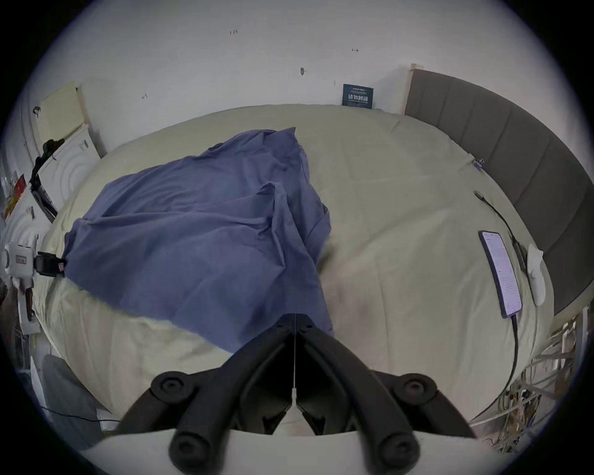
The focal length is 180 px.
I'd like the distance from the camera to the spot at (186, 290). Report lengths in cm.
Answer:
15.3
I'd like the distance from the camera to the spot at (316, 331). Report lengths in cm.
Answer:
8.5
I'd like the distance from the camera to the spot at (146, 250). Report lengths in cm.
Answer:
17.4
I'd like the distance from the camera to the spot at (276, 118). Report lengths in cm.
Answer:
50.3
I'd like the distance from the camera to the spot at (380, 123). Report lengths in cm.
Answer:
48.1
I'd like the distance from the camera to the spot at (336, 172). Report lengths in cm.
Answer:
28.1
